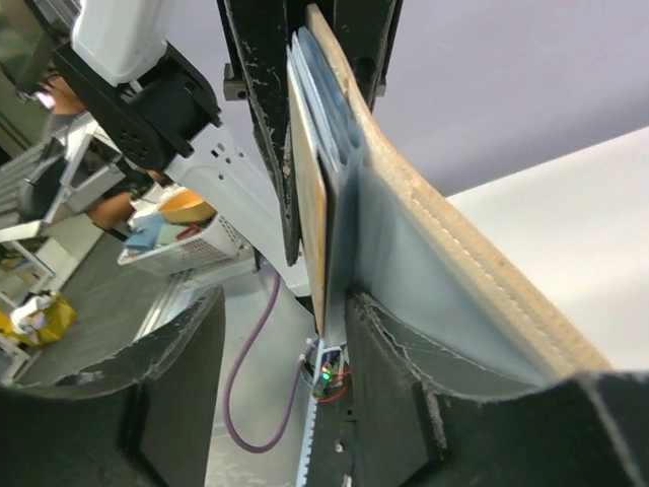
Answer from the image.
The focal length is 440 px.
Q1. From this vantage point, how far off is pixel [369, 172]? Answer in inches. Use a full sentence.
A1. Pixel [369, 172] sits 4.1 inches from the camera.

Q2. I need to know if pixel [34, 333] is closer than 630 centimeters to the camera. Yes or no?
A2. Yes.

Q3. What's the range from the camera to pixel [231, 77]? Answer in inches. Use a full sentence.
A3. Pixel [231, 77] is at a depth of 8.5 inches.

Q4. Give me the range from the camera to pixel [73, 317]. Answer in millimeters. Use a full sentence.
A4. The camera sees pixel [73, 317] at a depth of 3248 millimeters.

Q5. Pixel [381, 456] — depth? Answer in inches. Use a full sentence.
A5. The estimated depth of pixel [381, 456] from the camera is 3.6 inches.

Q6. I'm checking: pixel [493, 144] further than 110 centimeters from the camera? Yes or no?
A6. No.

